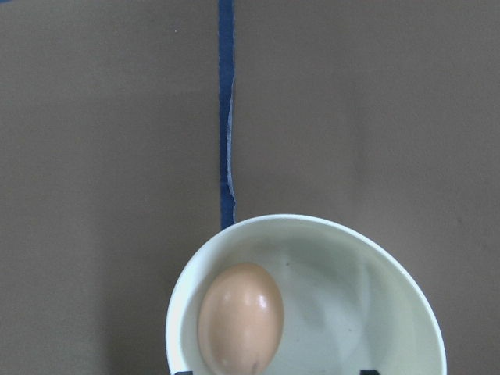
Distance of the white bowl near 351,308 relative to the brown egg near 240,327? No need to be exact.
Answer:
6 cm
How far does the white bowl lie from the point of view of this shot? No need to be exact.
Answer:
19 cm
